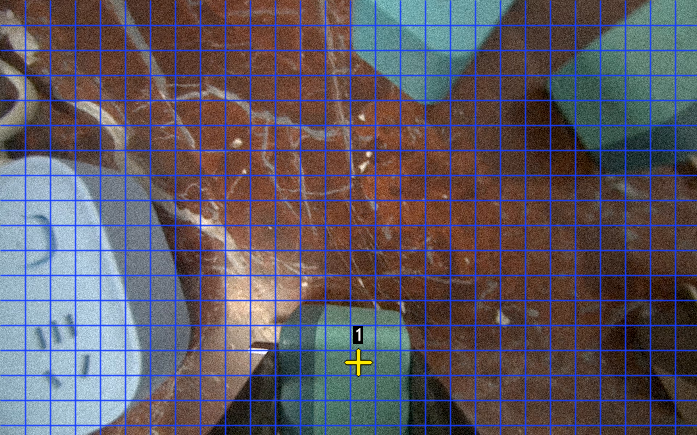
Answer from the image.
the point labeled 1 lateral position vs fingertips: right: 0.3 inches
